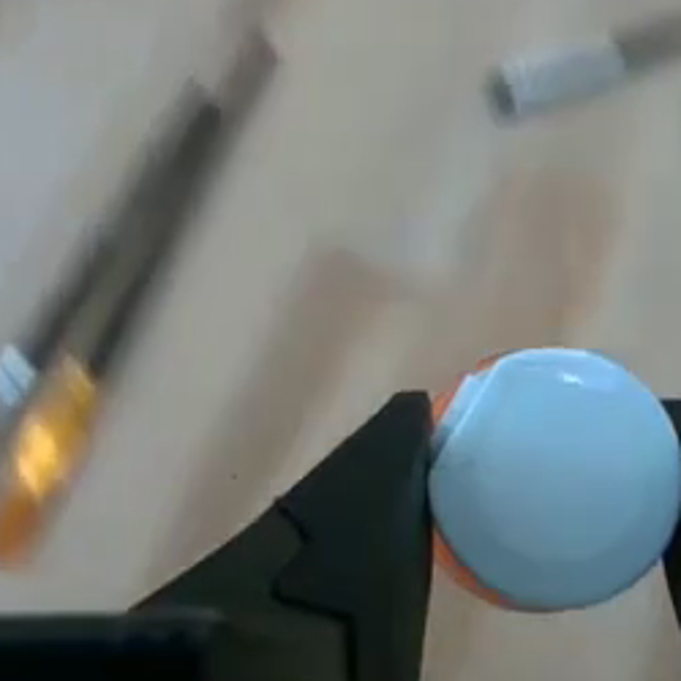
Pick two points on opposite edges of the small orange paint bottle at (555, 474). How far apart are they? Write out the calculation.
True size: about 2.7 cm
Edges: (555, 350), (555, 611)
Apparent size = 611 - 350 = 261 px
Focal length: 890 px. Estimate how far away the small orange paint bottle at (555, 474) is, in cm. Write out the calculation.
Distance from the camera = focal length * true size / apparent size = 890 * 2.7 / 261 = 9.2 cm
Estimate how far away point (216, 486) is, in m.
0.260
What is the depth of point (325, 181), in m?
0.302
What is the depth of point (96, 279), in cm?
28.4
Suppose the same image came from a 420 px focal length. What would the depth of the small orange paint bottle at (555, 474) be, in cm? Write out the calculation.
Distance from the camera = focal length * true size / apparent size = 420 * 2.7 / 261 = 4.3 cm
